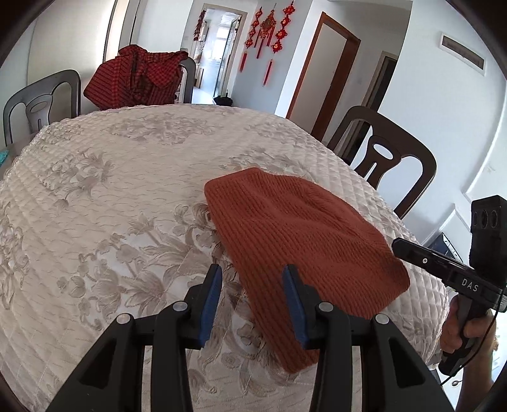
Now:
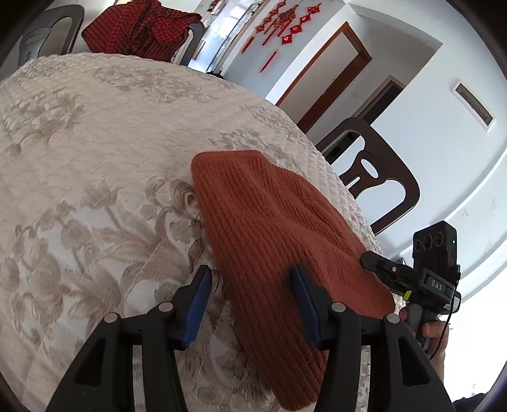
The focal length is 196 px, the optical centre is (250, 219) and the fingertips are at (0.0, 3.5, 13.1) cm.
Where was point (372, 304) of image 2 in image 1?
[379, 277]
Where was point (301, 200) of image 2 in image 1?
[300, 198]
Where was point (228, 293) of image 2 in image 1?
[242, 281]
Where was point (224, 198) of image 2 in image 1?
[228, 212]
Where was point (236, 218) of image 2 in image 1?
[239, 224]
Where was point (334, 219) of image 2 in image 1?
[334, 208]
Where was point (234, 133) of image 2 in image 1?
[241, 155]
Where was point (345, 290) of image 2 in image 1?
[345, 267]
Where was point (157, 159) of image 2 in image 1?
[179, 191]
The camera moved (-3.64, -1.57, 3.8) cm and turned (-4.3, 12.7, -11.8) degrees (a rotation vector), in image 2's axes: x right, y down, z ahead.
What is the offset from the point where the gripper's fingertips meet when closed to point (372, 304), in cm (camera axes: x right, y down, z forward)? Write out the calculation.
Same point in image 1: (379, 277)
Lens distortion: too large to triangulate
Estimated depth ≈ 15.1 cm
Right of the camera ≈ 12.0 cm
Down from the camera ≈ 8.3 cm
From the fingertips = (right, down, depth) - fingertips = (12.0, 8.3, 15.1) - (0.0, 3.5, 13.1) = (12.0, 4.8, 2.0) cm
Between the fingers? no
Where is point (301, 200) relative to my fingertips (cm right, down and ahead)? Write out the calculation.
Same point in image 1: (300, 198)
Lens distortion: small
Corrected for the turn = (300, 198) rotated by (4.3, -12.7, 11.8) degrees = (261, 190)
Shift in x = 261 - 301 = -40 px
Pixels from centre = 261 - 250 = 11 px
Depth = (focal length * move right - pixels from centre * move ahead) / shift = (196 * (-3.64) - 11 * 3.8) / (-40) = (-713.44 - 41.8) / (-40) = -755.24 / (-40) = 18.9 cm
Right of the camera = (x - centre x) * depth / focal length = (301 - 250) * 18.9 / 196 = 4.9 cm
Down from the camera = (y - centre y) * depth / focal length = (200 - 219) * 18.9 / 196 = -1.8 cm
From the fingertips = (right, down, depth) - fingertips = (4.9, -1.8, 18.9) - (0.0, 3.5, 13.1) = (4.9, -5.3, 5.8) cm
Between the fingers? no
